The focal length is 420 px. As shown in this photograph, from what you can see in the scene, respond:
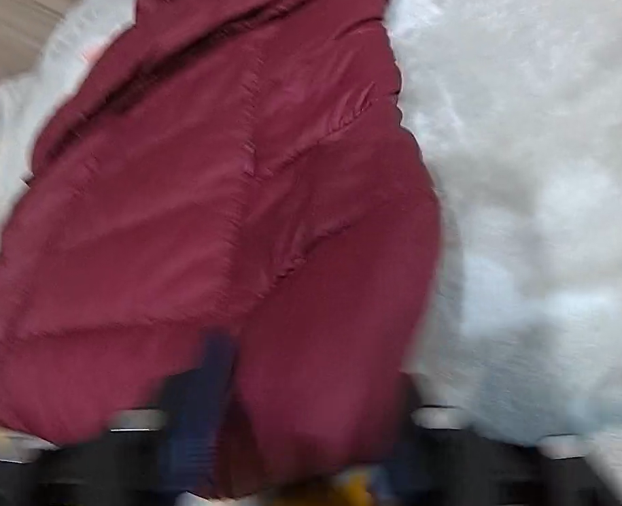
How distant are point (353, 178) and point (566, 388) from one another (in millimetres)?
98

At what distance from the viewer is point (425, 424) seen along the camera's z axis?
0.255ft

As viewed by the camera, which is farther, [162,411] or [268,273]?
[268,273]

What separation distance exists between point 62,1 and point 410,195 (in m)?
0.901

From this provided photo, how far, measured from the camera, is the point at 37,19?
66.4cm

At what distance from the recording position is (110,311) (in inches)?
6.69

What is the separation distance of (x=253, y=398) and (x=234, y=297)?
48mm

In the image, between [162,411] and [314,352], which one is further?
[314,352]

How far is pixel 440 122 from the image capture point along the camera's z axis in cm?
15.3

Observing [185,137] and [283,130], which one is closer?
[283,130]

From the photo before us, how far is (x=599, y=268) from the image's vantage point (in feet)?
0.322

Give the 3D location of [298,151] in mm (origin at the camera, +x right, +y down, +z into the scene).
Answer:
(-5, -42, 170)

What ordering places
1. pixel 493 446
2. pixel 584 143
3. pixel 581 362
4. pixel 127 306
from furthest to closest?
pixel 127 306 > pixel 584 143 > pixel 581 362 > pixel 493 446

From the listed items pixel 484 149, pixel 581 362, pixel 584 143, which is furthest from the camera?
pixel 484 149

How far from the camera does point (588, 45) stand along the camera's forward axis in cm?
13.1

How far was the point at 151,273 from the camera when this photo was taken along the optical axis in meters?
0.168

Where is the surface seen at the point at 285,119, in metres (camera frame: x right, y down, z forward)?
(-0.011, -0.060, 0.182)

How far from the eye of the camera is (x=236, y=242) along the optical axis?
158 millimetres

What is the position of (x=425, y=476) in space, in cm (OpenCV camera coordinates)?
(2.1, 4.1, 6.7)

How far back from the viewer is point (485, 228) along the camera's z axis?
12.4cm

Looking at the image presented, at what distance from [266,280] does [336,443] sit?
0.222ft

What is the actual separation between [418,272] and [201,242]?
9.0 cm
